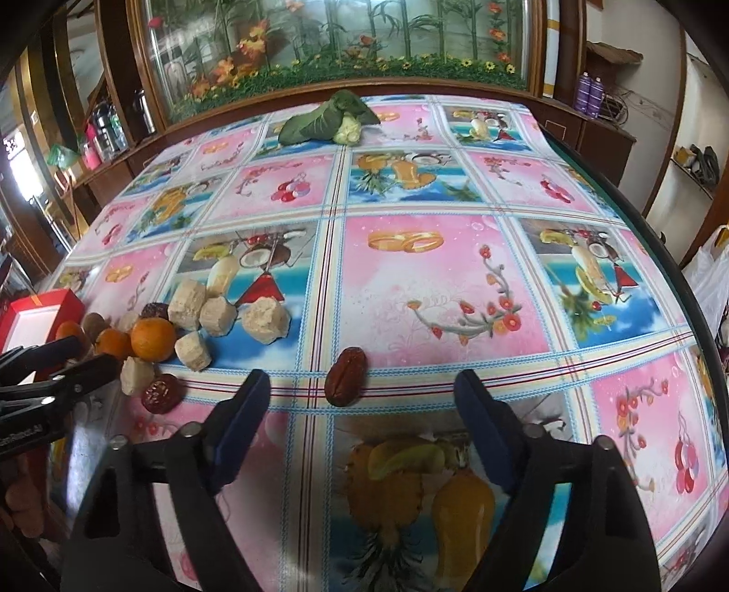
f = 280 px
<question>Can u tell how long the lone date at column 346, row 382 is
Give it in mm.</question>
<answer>29mm</answer>
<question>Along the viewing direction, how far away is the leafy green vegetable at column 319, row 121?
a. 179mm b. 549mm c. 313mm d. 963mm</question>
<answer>c.</answer>
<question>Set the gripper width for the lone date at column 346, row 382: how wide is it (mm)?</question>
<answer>18mm</answer>
